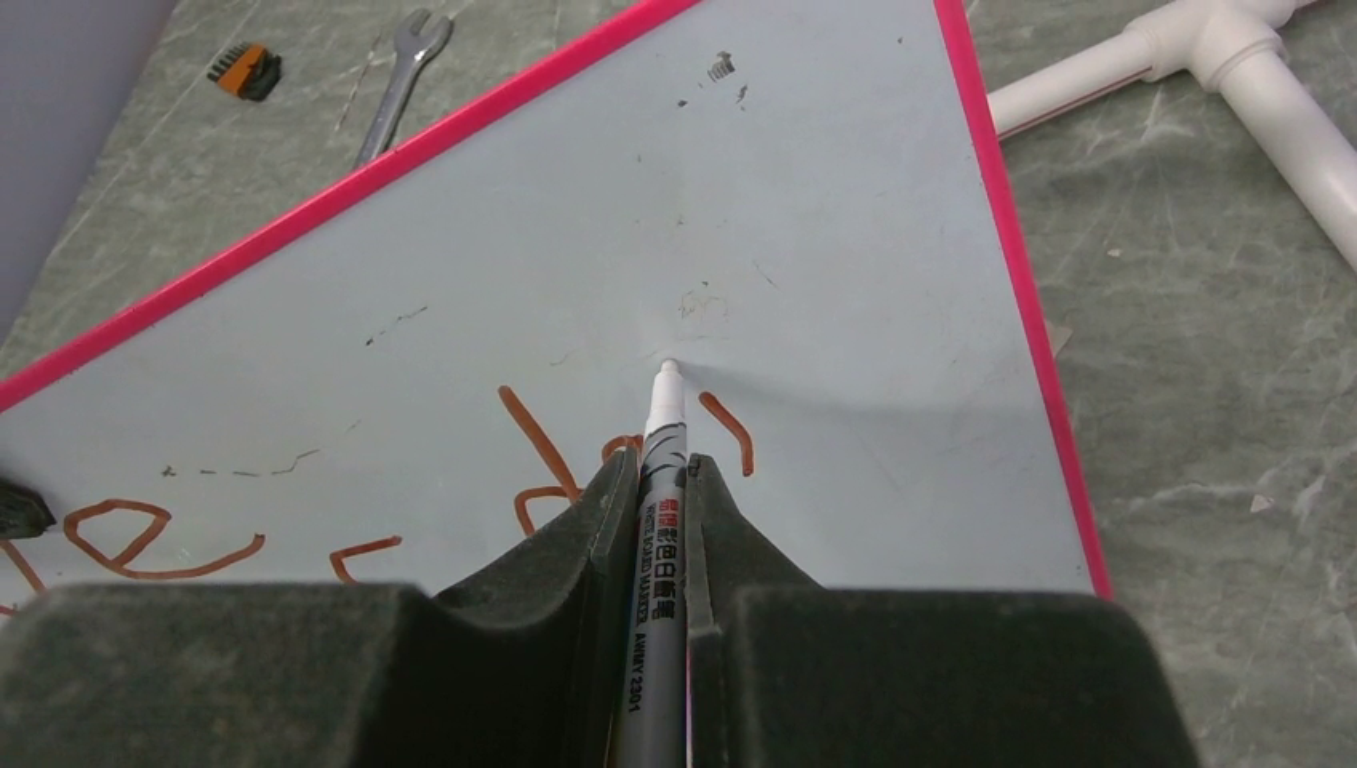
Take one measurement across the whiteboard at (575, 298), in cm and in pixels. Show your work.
Real size ≈ 22.9 cm
Opposite edges: (144, 303), (1032, 294)
Size in pixels = √((1032 - 144)² + (303 - 294)²) = 888 px
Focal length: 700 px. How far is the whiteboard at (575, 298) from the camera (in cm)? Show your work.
Depth = focal length · real size / size in pixels = 700 · 22.9 / 888 = 18.1 cm
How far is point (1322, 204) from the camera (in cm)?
31.4
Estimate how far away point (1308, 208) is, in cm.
33.2
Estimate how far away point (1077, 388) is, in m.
0.34
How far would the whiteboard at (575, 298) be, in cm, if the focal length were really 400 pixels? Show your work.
Depth = focal length · real size / size in pixels = 400 · 22.9 / 888 = 10.3 cm
